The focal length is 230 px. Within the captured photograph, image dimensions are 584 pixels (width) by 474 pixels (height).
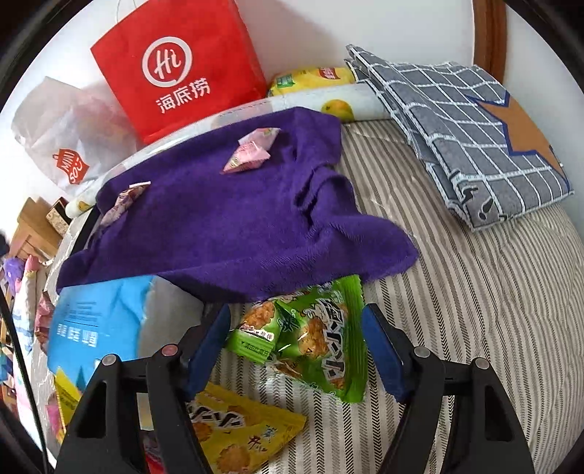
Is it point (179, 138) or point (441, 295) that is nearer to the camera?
point (441, 295)

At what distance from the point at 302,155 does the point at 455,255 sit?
14.7cm

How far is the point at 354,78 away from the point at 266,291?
1.123ft

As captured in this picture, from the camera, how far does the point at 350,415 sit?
9.6cm

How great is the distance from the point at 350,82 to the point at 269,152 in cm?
19.4

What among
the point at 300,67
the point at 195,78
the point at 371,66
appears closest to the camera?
the point at 371,66

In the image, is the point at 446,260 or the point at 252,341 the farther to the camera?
the point at 446,260

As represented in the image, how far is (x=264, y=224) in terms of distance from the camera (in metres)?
0.170

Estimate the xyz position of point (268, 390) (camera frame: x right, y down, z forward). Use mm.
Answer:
(-17, 84, 113)

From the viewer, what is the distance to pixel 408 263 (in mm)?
135

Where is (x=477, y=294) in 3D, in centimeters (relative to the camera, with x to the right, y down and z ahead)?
(12.3, 3.1, 11.4)

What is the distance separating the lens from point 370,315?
0.097 metres

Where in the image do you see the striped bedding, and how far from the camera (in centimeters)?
[475,310], 10.9 centimeters

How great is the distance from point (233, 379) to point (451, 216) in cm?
20.2

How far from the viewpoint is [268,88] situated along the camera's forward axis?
0.927 ft

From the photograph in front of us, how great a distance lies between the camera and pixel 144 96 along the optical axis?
0.228m

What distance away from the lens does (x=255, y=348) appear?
88 millimetres

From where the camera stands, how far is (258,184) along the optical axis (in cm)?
20.2
